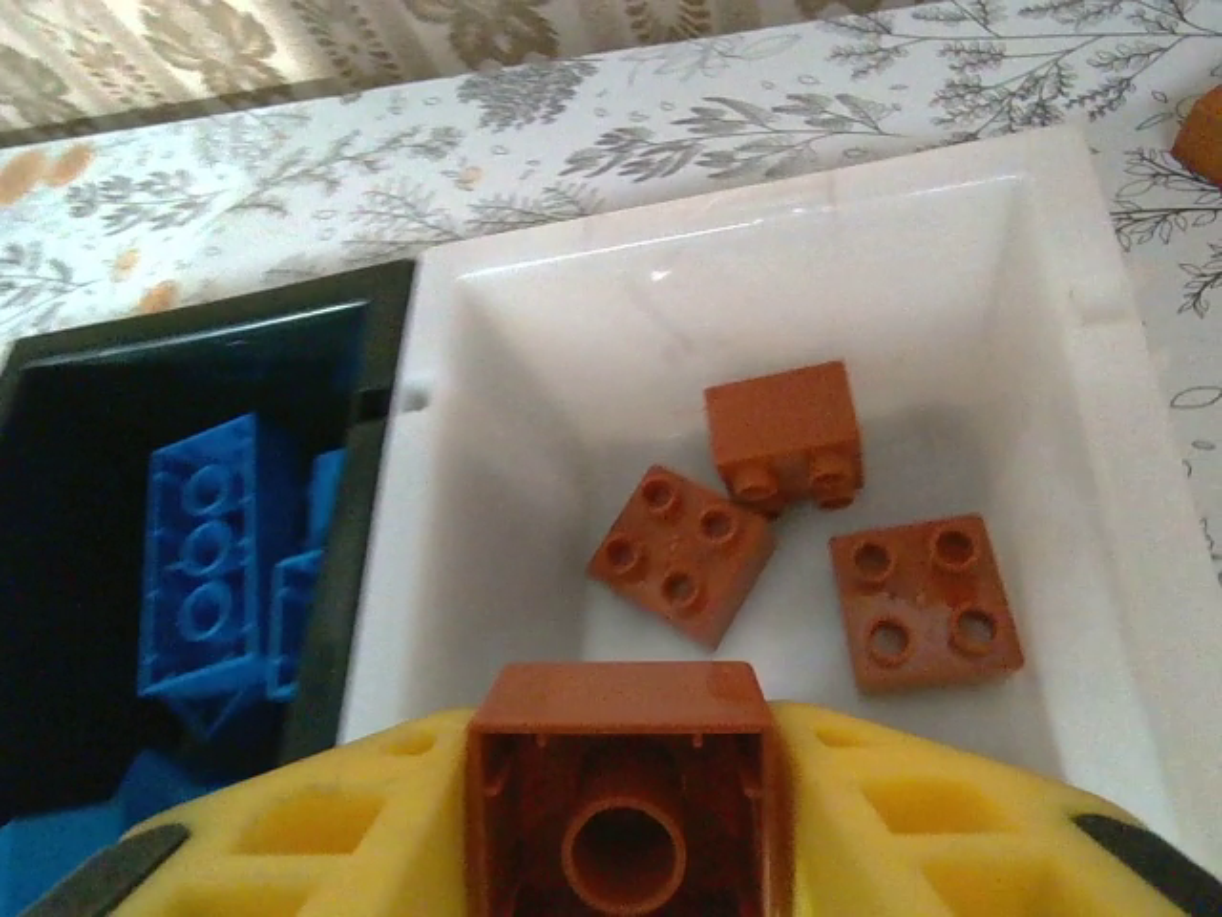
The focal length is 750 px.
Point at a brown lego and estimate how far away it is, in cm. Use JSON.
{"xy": [923, 593], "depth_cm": 14.9}
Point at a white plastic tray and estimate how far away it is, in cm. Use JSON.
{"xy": [961, 272], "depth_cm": 13.4}
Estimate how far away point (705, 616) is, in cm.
16.2
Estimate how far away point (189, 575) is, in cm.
18.2
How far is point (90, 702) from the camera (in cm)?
19.0
